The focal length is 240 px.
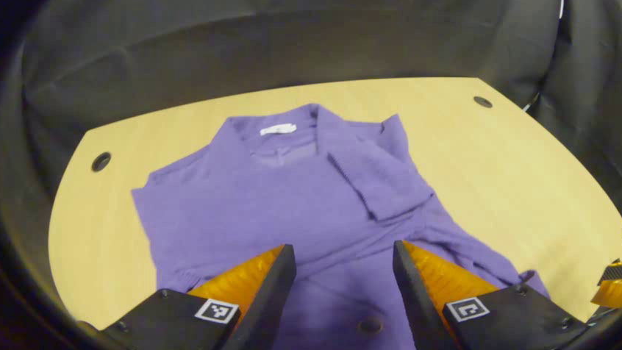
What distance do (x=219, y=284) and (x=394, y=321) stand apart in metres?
0.163

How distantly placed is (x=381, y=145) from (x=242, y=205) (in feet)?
0.698

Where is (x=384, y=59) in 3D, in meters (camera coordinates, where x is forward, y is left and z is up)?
(0.503, -0.178, 0.330)

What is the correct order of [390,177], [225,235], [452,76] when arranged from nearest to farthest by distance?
1. [225,235]
2. [390,177]
3. [452,76]

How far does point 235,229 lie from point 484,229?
11.85 inches

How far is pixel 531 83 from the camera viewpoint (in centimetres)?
52.2

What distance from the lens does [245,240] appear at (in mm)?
224

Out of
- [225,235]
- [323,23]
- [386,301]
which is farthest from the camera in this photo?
[323,23]

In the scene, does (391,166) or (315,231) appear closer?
(315,231)

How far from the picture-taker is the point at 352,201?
10.20 inches

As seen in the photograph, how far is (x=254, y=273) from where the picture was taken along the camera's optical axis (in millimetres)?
112

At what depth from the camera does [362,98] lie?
48.0 cm

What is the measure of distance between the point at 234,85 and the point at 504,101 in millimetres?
742

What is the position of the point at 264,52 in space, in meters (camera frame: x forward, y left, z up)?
(0.431, 0.109, 0.289)

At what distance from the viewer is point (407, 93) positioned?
1.640ft

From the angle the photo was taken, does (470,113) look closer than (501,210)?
No

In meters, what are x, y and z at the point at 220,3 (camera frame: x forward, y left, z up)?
(0.321, 0.199, 0.371)

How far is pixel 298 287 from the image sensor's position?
0.646ft

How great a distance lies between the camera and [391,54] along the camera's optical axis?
1.618 feet

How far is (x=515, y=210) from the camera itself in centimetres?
24.9

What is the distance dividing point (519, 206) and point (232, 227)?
0.396 meters

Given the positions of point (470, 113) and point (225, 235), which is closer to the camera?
point (225, 235)

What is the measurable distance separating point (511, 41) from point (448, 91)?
397 mm
